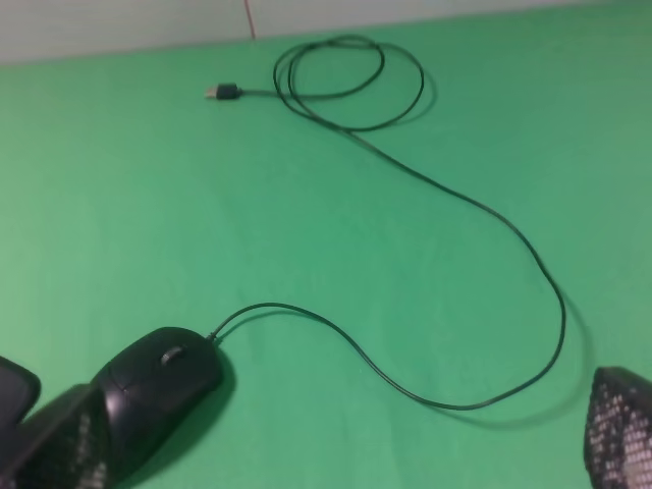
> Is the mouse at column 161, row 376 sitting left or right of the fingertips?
left
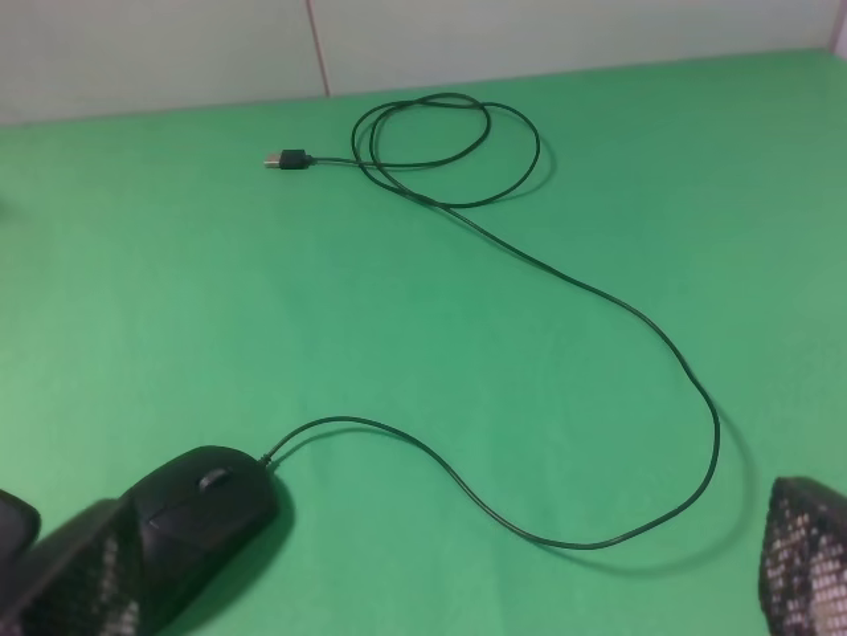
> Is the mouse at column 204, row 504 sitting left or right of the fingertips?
left
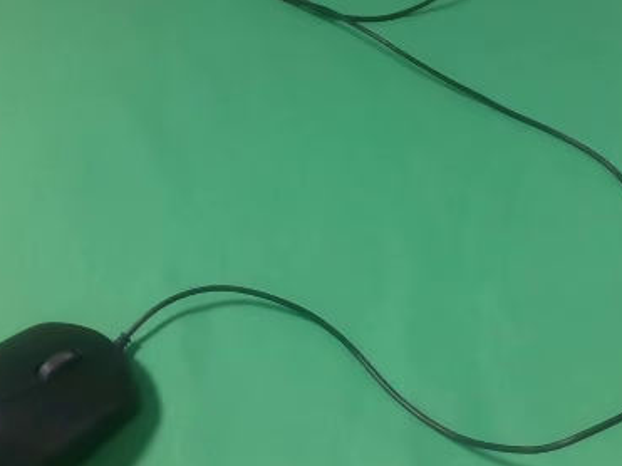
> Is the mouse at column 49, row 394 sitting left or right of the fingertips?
left
